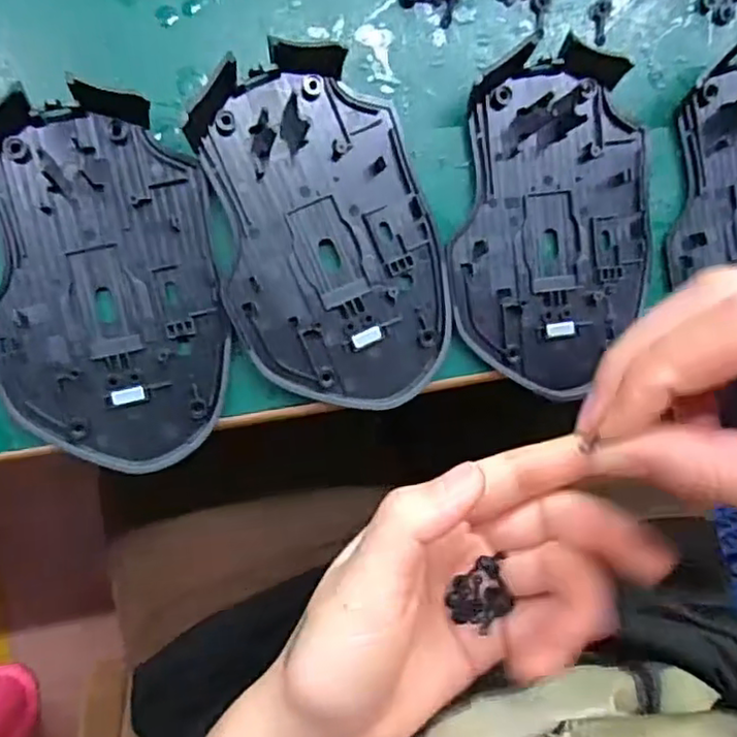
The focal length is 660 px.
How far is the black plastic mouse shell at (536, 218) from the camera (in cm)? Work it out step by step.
Edges: (572, 35), (527, 390)
Physical size ≈ 12.4 cm
Size in the image = √((572 − 527)² + (390 − 35)²) = 358 px
Distance from the camera = focal length × physical size ÷ size in the image = 660 × 12.4 ÷ 358 = 22.9 cm
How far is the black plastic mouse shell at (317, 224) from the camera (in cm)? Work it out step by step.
Edges: (281, 40), (372, 411)
Physical size ≈ 12.5 cm
Size in the image = √((372 − 281)² + (411 − 40)²) = 382 px
Distance from the camera = focal length × physical size ÷ size in the image = 660 × 12.5 ÷ 382 = 21.6 cm
